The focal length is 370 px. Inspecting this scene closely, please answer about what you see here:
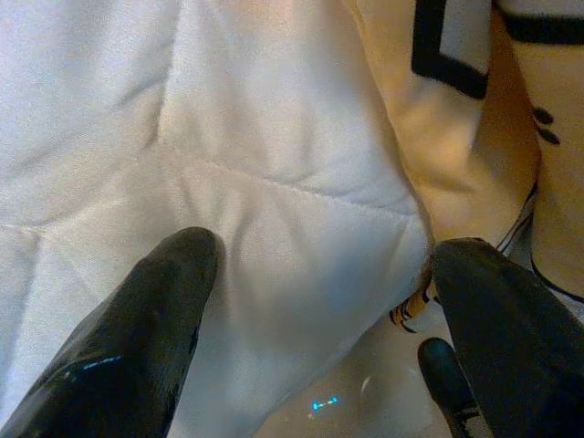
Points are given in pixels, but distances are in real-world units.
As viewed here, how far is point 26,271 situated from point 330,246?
88 millimetres

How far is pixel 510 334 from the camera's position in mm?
69

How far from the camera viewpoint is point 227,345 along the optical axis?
0.108 meters

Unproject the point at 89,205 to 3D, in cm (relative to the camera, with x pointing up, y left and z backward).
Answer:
(0.4, 5.5, -9.7)

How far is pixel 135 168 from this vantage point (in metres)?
0.100

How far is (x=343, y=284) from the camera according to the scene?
0.443 feet

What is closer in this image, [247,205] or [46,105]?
[46,105]

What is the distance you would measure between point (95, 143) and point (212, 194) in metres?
0.033

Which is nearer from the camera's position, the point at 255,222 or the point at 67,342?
the point at 67,342

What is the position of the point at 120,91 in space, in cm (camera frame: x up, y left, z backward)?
(3.1, 4.3, -8.9)

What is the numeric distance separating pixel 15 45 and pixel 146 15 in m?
0.027

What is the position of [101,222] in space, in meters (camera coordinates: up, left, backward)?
(0.000, 0.052, -0.097)

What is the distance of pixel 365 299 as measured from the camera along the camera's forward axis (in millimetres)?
133

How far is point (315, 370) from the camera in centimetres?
12.0

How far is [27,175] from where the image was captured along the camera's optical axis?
0.086 meters

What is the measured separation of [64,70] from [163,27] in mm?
24

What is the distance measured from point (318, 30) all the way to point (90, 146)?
6.5 cm

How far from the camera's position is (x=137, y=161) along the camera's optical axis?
0.329ft

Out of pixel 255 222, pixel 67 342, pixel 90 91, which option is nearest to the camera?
pixel 67 342

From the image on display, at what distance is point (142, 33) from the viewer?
0.083m

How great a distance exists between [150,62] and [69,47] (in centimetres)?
1.7

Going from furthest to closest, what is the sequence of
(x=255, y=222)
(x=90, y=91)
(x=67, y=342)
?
1. (x=255, y=222)
2. (x=90, y=91)
3. (x=67, y=342)

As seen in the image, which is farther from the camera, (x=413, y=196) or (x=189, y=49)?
(x=413, y=196)
